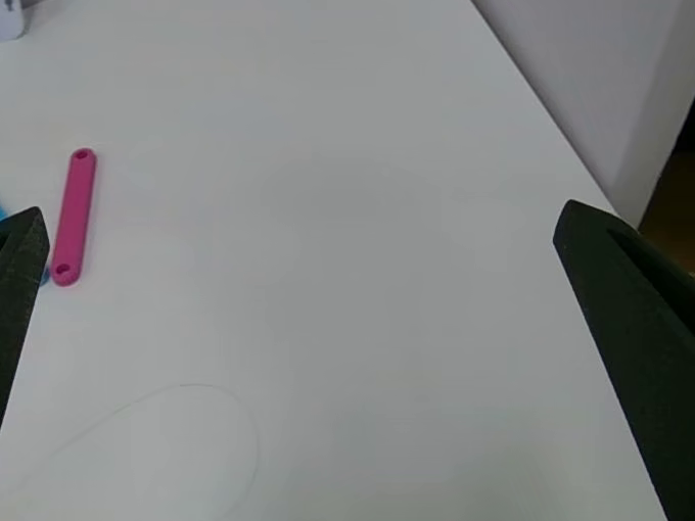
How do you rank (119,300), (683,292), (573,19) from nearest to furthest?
1. (683,292)
2. (119,300)
3. (573,19)

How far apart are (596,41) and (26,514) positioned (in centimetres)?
42.6

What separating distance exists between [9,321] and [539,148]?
1.381ft

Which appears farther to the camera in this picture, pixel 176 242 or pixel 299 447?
pixel 176 242

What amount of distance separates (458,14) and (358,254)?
11.54 inches

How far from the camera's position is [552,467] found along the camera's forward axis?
0.319 metres

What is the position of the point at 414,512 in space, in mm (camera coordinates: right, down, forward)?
(29, 112, 305)

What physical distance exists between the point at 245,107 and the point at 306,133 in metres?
0.059

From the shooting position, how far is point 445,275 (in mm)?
397

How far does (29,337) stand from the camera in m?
0.368

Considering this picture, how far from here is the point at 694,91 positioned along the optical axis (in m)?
0.399

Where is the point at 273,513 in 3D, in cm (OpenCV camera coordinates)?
(-3.5, 11.6, 30.3)

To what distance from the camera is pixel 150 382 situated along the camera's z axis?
0.348m

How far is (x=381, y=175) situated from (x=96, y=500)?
27.0 cm

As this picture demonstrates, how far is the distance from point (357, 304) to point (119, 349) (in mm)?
137

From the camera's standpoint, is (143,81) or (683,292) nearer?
(683,292)

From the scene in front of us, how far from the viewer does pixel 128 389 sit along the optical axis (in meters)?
0.345

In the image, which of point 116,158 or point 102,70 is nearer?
point 116,158

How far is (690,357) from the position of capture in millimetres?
93

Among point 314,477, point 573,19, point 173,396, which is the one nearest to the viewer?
point 314,477

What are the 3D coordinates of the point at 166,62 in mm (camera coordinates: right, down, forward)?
(-157, -171, 557)

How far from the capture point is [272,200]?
0.441 metres

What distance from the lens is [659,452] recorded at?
0.100 meters
